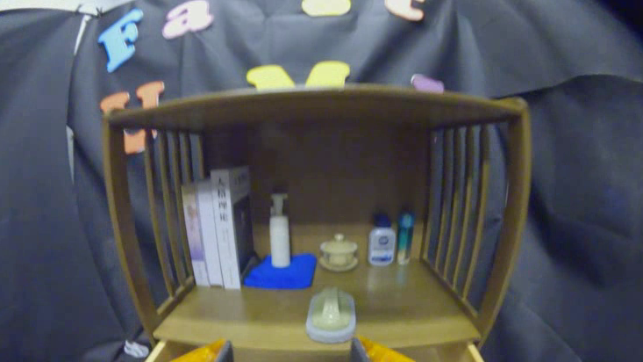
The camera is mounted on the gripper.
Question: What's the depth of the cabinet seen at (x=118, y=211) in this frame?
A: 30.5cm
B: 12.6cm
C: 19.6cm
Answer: A

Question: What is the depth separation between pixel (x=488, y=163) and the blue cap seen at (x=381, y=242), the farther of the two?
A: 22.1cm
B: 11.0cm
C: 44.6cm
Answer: A

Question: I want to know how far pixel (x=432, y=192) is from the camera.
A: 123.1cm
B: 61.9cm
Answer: B

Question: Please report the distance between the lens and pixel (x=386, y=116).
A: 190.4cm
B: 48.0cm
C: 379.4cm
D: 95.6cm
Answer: B

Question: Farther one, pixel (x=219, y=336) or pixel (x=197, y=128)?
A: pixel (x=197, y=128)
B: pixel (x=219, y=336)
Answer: A

